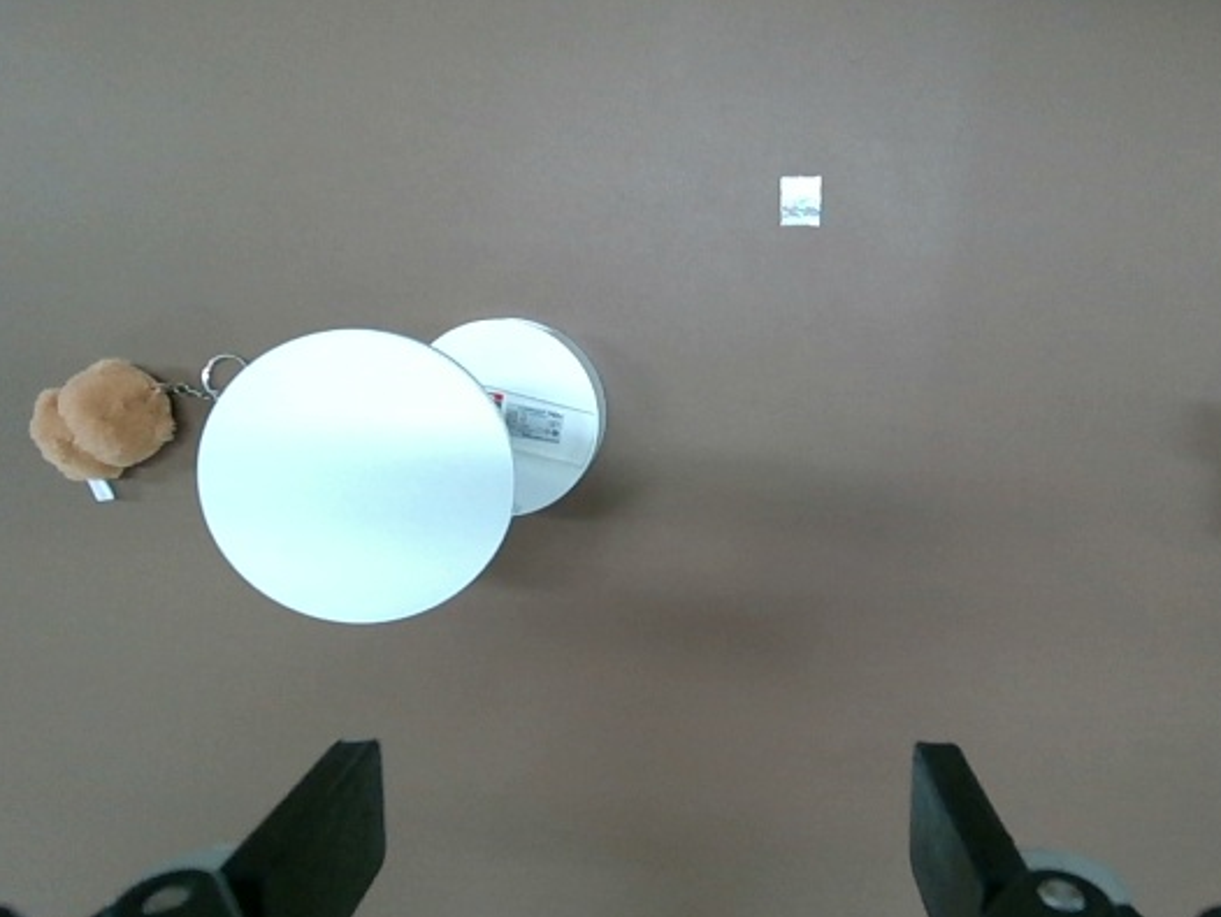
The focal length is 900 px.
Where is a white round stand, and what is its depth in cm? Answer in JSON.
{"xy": [356, 458], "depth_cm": 34.3}
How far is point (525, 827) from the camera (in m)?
0.598
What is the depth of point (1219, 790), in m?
0.594
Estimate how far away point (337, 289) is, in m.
0.551
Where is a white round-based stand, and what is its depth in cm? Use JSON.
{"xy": [542, 379], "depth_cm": 52.6}
